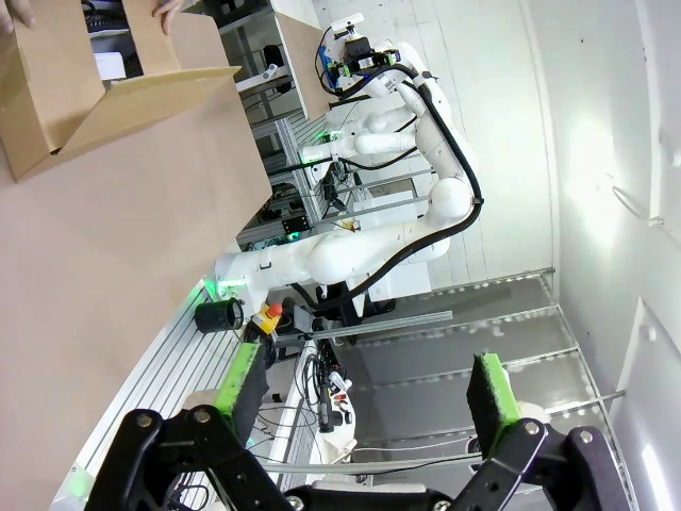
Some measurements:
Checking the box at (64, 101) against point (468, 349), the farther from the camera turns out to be point (468, 349).
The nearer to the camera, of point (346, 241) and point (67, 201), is point (67, 201).
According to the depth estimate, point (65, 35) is 34.0cm from the camera.
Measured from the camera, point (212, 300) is 101.9cm away.
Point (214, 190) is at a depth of 86.9cm.
